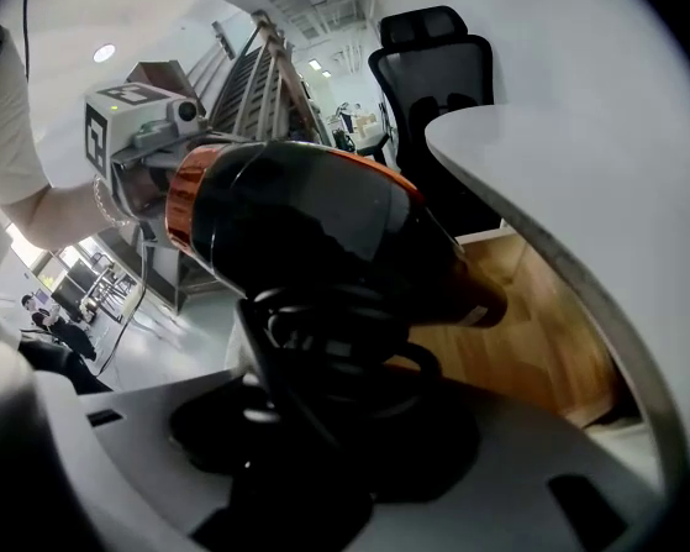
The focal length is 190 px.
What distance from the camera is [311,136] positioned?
1.684 meters

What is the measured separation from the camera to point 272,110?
1363 millimetres

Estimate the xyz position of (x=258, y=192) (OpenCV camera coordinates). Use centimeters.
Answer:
(-4.4, -4.4, 8.6)

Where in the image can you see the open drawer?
(538, 331)

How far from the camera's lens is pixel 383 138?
57.9cm

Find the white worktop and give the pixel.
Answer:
[583, 146]

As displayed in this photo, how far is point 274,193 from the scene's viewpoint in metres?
0.087

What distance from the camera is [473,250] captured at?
22.2 centimetres

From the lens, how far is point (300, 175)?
0.293ft

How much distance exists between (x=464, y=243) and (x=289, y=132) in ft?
6.660

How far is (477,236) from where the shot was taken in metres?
0.219

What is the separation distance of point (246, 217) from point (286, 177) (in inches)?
1.19

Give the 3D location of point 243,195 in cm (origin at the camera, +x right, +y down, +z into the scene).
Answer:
(-5.2, -4.2, 8.5)

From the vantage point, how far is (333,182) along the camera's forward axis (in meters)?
0.092
